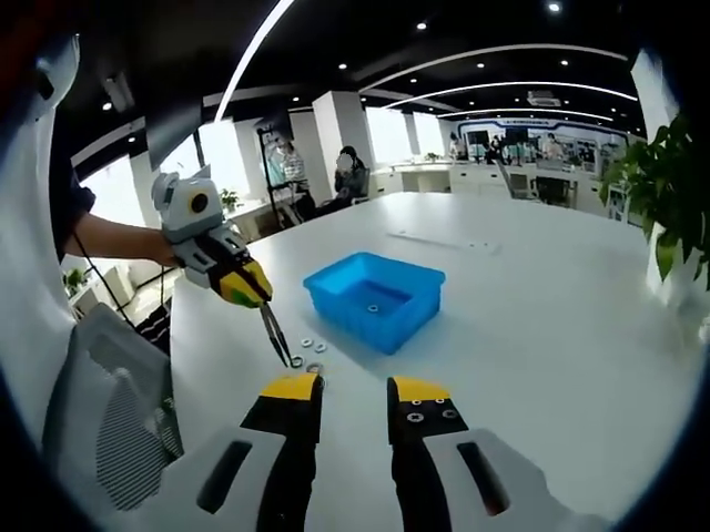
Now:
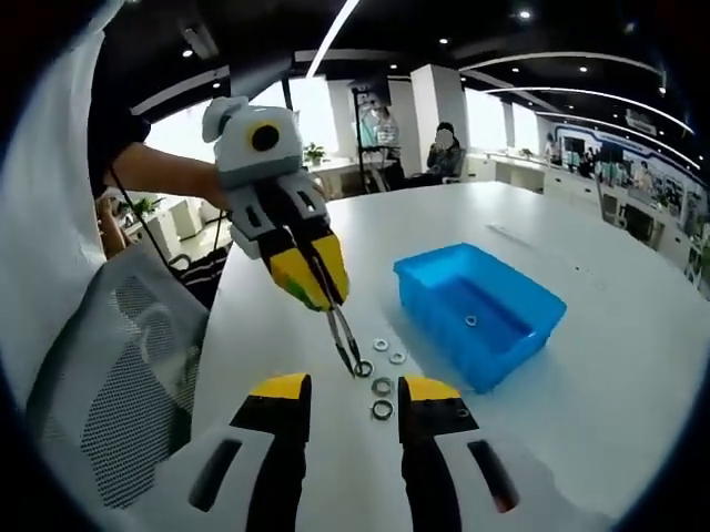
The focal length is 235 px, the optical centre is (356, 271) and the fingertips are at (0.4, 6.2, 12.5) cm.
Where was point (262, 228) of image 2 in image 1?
[208, 264]
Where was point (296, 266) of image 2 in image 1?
[237, 281]
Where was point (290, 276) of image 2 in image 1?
[234, 288]
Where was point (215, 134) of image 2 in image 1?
[163, 202]
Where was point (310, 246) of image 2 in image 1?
[242, 269]
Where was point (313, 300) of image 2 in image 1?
[251, 298]
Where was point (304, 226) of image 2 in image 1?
[235, 259]
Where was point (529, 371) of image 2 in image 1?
[429, 331]
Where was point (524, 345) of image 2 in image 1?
[407, 310]
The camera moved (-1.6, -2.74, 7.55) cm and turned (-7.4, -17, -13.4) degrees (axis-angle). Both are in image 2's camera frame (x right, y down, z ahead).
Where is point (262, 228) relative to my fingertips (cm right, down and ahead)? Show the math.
Match in image 1: (208, 264)
Lens distortion: too large to triangulate
Depth ≈ 15.5 cm
Right of the camera ≈ -6.6 cm
Down from the camera ≈ -3.0 cm
Offset = (right, down, depth) - fingertips = (-6.6, -3.0, 15.5) - (0.4, 6.2, 12.5) = (-7.0, -9.2, 3.0) cm
Would the fingertips close on that exact spot? no
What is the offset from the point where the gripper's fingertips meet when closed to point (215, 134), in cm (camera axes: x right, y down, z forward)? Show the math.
Match in image 1: (163, 202)
Lens distortion: too large to triangulate
Depth ≈ 14.2 cm
Right of the camera ≈ -11.4 cm
Down from the camera ≈ -11.2 cm
Offset = (right, down, depth) - fingertips = (-11.4, -11.2, 14.2) - (0.4, 6.2, 12.5) = (-11.8, -17.4, 1.7) cm
Would the fingertips close on that exact spot? no
